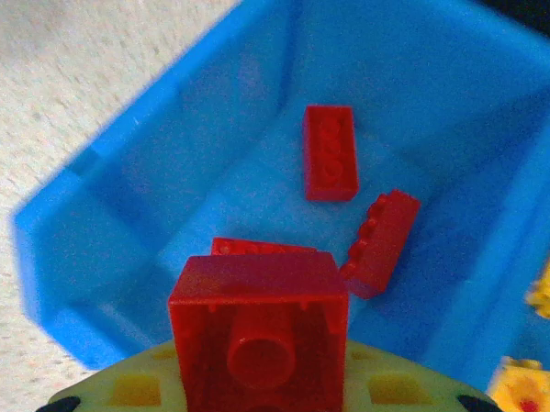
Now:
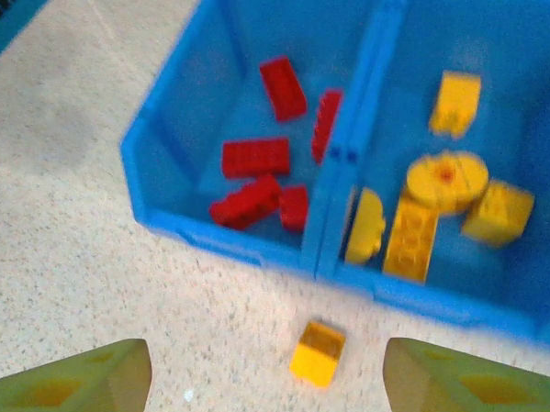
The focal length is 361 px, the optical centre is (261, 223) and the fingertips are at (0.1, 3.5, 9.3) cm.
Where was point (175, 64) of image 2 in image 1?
[180, 83]
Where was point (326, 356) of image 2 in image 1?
out of view
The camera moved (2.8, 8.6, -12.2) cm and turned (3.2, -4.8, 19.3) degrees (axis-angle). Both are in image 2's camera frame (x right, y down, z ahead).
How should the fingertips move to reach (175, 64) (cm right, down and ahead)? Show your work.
Same point in image 1: (180, 83)
Lens distortion: small
Without the rotation = (180, 83) rotated by (-3.2, 4.8, -19.3) degrees = (175, 136)
Disparity in y = 136 - 64 = 72 px
Pixels from centre = 136 - 223 = -87 px
Depth = (focal length × move down - pixels from centre × move ahead) / disparity = (361 × 8.6 - (-87) × (-12.2)) / 72 = (3104.6 - 1061.4) / 72 = 2043.2 / 72 = 28.4 cm
Right of the camera = (x - centre x) × depth / focal length = (175 - 261) × 28.4 / 361 = -6.8 cm
Down from the camera = (y - centre y) × depth / focal length = (64 - 223) × 28.4 / 361 = -12.5 cm
From the fingertips = (right, down, depth) - fingertips = (-6.8, -12.5, 28.4) - (0.1, 3.5, 9.3) = (-6.9, -16.0, 19.1) cm
Would closing now pinch that exact spot? no
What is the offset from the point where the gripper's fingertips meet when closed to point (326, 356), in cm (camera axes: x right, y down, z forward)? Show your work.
Same point in image 1: out of view, so can't triangulate
Depth ≈ 25.8 cm
Right of the camera = (x - centre x) × depth / focal length = (326 - 261) × 25.8 / 361 = 4.6 cm
Down from the camera = (y - centre y) × depth / focal length = (356 - 223) × 25.8 / 361 = 9.5 cm
From the fingertips = (right, down, depth) - fingertips = (4.6, 9.5, 25.8) - (0.1, 3.5, 9.3) = (4.5, 6.0, 16.5) cm
Would closing now pinch that exact spot? no
